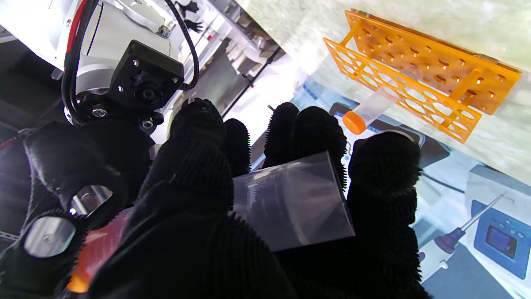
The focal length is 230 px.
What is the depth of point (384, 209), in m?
0.095
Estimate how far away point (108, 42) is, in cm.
19.8
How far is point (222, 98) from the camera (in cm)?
167.0
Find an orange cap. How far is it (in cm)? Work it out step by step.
Location: (353, 121)
Opposite edges: (345, 113), (363, 131)
Size in the image = sqrt((363 - 345)^2 + (131 - 113)^2) = 25 px
Physical size ≈ 3.4 cm
Distance from the camera = focal length * physical size / size in the image = 230 * 3.4 / 25 = 31.3 cm
